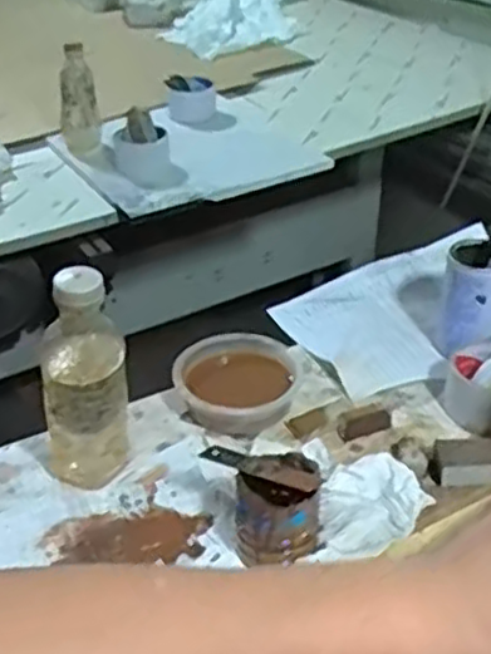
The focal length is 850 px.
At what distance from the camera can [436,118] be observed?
4.957ft

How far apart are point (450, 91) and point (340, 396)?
2.895 feet

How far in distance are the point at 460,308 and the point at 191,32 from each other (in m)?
1.152

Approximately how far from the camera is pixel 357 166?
190.7cm

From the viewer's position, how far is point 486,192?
172.1cm

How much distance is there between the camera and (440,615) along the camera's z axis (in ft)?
1.136

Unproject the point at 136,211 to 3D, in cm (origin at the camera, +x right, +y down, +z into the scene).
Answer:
(-15.4, -16.3, 118.9)

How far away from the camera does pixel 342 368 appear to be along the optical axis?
2.944 feet

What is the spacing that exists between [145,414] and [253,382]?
115mm

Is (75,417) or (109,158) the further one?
(109,158)

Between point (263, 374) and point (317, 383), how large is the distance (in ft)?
0.238

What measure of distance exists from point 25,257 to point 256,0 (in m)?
1.110

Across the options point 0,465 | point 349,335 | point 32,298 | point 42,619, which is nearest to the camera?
point 42,619

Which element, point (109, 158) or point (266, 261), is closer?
point (109, 158)

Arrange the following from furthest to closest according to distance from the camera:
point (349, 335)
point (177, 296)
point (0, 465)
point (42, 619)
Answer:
point (177, 296) > point (349, 335) > point (0, 465) > point (42, 619)

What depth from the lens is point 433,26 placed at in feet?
6.113

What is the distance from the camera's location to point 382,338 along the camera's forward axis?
3.079 feet

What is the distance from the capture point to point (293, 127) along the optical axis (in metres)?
1.447

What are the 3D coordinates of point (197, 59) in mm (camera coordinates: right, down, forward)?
(-98, -550, 1734)

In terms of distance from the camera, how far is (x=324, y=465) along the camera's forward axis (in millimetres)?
721

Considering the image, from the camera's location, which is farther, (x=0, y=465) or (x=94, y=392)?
(x=0, y=465)

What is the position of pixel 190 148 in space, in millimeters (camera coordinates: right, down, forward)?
(-85, -275, 1301)

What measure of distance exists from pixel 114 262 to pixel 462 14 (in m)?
0.942
